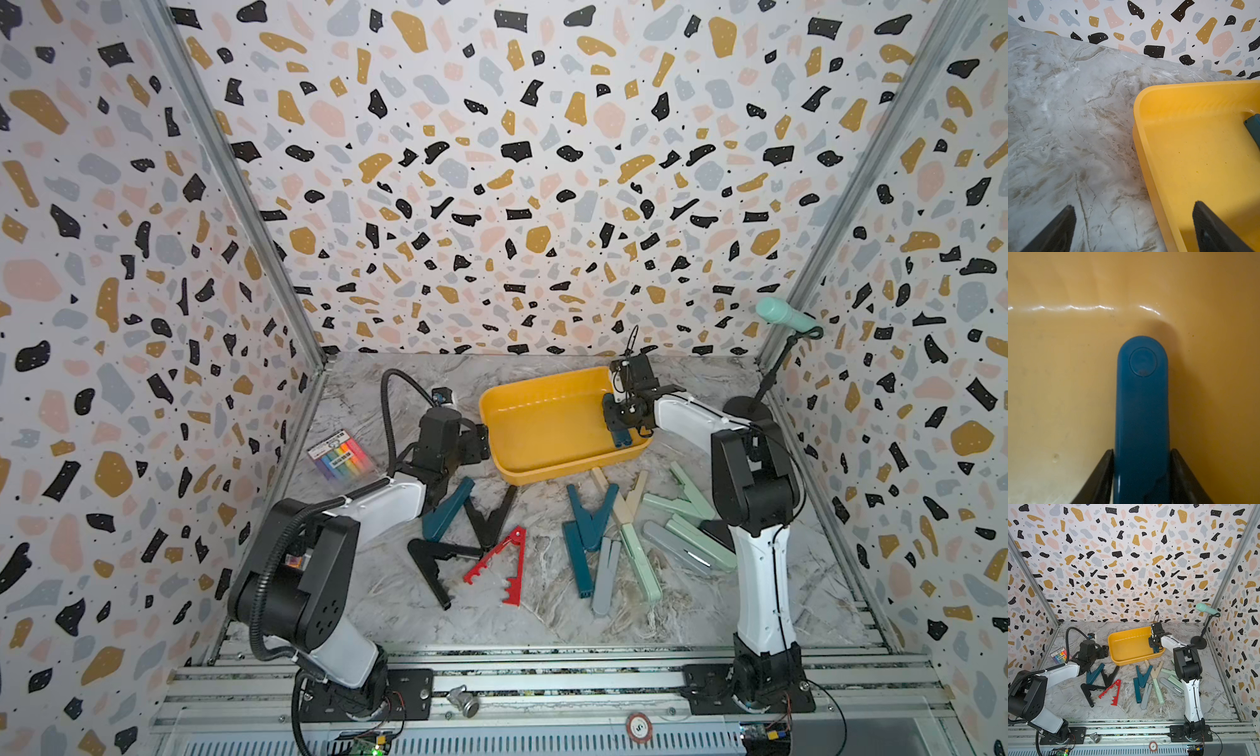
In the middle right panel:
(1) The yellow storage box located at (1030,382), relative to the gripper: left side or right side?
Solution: left
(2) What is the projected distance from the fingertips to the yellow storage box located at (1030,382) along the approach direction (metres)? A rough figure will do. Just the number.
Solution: 0.03
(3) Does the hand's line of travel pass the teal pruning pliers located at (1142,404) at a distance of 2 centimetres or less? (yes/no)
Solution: no
